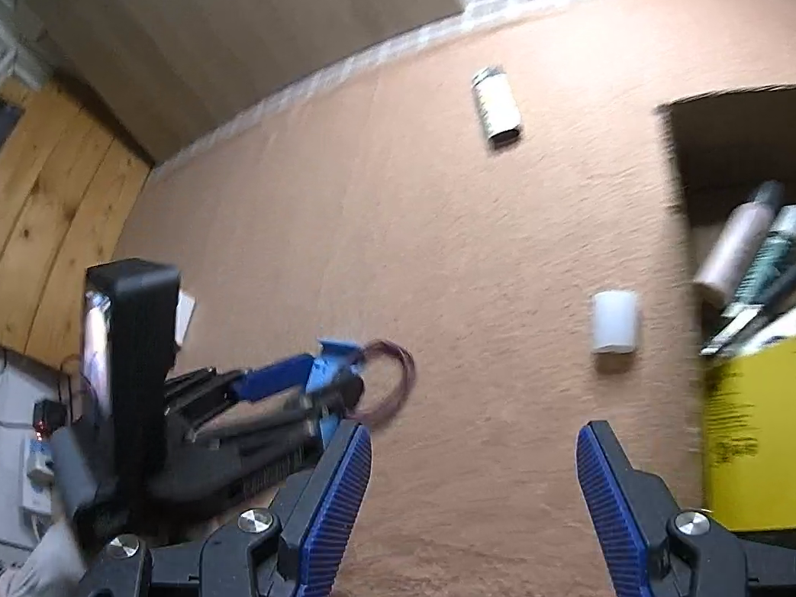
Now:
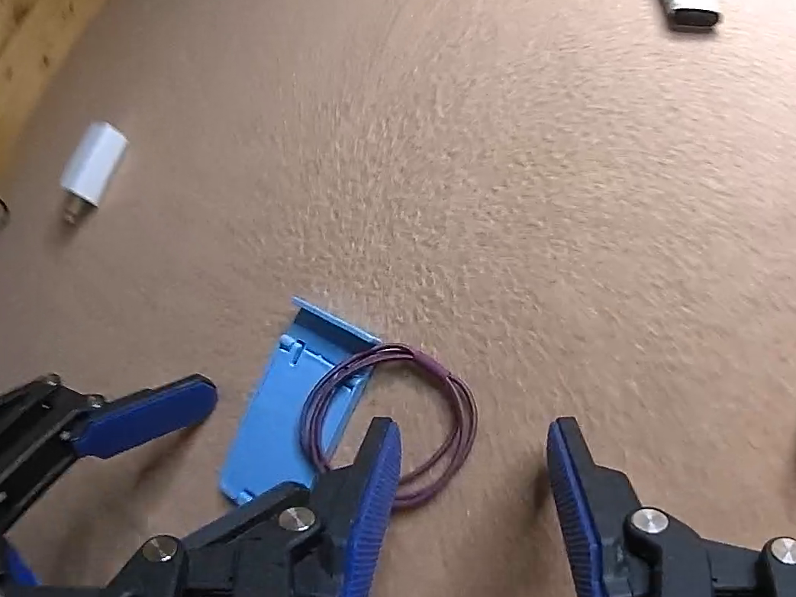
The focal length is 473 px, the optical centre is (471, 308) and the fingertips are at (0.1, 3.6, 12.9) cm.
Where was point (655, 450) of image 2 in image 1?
[504, 384]
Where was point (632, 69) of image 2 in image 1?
[472, 184]
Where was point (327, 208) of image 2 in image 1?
[327, 313]
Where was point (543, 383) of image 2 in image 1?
[441, 367]
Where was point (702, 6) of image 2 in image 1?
[507, 126]
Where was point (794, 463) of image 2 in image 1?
[594, 370]
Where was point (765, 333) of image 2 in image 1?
[558, 304]
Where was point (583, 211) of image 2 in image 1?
[452, 274]
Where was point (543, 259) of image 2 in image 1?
[435, 305]
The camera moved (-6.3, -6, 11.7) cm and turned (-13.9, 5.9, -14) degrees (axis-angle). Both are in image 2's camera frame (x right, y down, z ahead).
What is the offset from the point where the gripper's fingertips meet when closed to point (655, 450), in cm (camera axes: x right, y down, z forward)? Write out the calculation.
Match in image 1: (504, 384)
Lens distortion: too large to triangulate
Depth by eye ≈ 12.4 cm
Right of the camera ≈ 5.3 cm
Down from the camera ≈ 4.1 cm
From the fingertips = (right, down, depth) − fingertips = (5.3, 4.1, 12.4) − (0.1, 3.6, 12.9) = (5.2, 0.5, -0.5) cm
Between the fingers? no
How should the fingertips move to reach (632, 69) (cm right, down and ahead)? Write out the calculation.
Match in image 1: (472, 184)
Lens distortion: too large to triangulate
Depth by eye ≈ 15.7 cm
Right of the camera ≈ 6.2 cm
Down from the camera ≈ -9.2 cm
From the fingertips = (right, down, depth) − fingertips = (6.2, -9.2, 15.7) − (0.1, 3.6, 12.9) = (6.1, -12.8, 2.8) cm
Between the fingers? no
